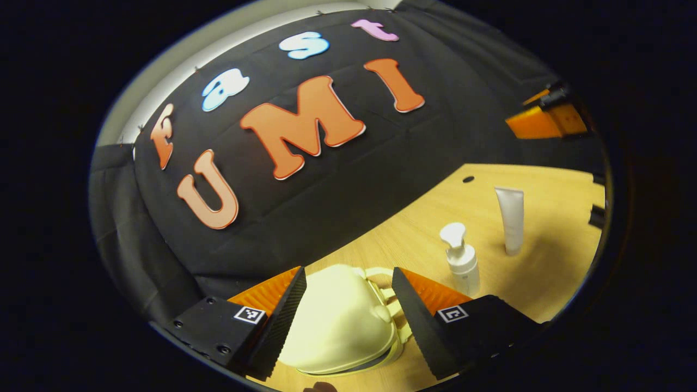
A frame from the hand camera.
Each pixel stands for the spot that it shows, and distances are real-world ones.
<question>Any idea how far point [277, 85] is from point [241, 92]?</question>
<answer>About 16.5 centimeters</answer>
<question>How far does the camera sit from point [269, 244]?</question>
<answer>About 72.4 centimeters</answer>
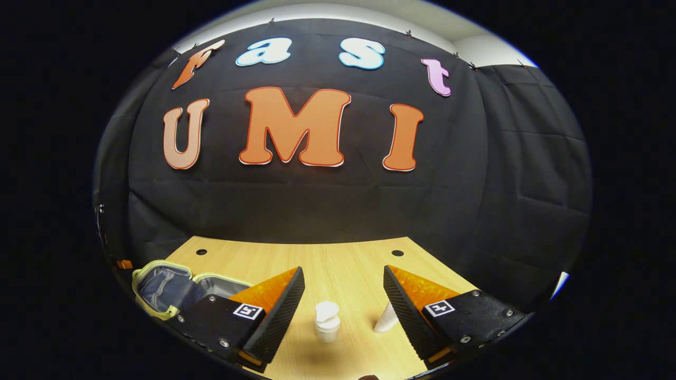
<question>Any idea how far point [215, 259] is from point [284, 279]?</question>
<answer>About 59.9 centimeters</answer>
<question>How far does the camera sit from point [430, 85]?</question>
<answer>About 53.7 centimeters</answer>
